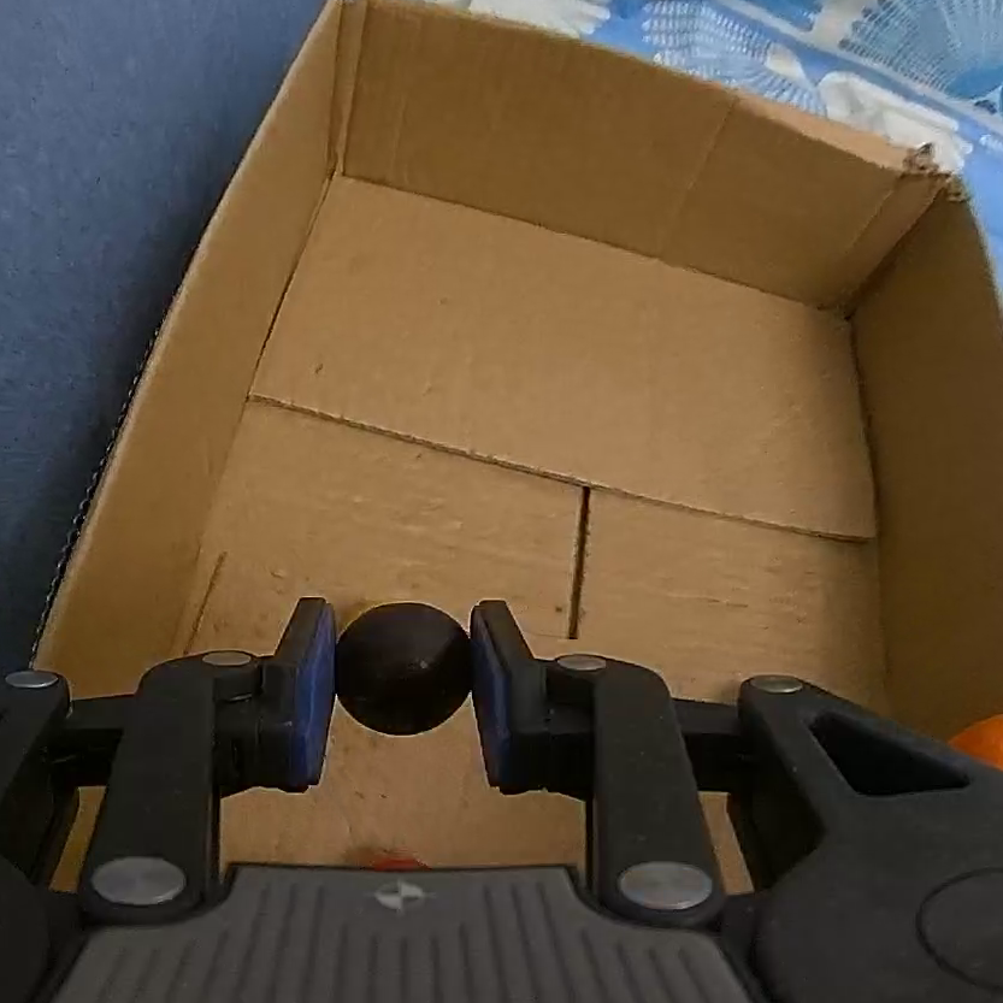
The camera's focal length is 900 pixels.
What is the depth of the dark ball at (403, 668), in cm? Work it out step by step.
Physical size ≈ 2.2 cm
Edges: (403, 602), (403, 735)
Apparent size = 735 - 602 = 133 px
Distance from the camera = focal length × physical size / apparent size = 900 × 2.2 / 133 = 14.9 cm
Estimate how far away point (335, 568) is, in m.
0.306
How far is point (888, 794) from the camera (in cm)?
7.3
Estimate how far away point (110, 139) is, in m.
0.267
